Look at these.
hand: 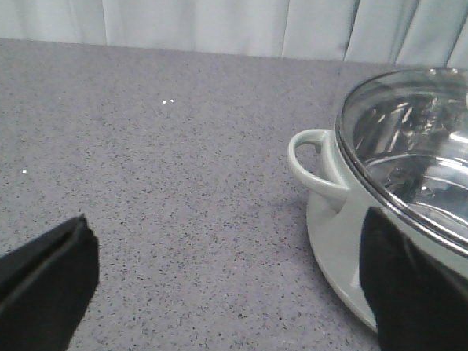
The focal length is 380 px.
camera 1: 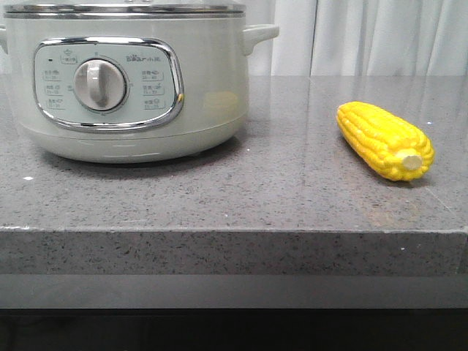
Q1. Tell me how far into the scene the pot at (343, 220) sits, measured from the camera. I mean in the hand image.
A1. Around 11.2 in

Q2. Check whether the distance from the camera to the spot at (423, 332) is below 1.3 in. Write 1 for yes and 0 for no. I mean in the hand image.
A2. 0

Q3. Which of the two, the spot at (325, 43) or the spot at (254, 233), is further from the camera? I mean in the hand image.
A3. The spot at (325, 43)

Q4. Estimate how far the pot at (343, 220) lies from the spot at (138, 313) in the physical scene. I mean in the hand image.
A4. Around 7.2 in

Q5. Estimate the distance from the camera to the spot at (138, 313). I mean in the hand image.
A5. Around 12.8 in

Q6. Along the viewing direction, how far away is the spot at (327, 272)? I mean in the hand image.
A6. Around 12.4 in

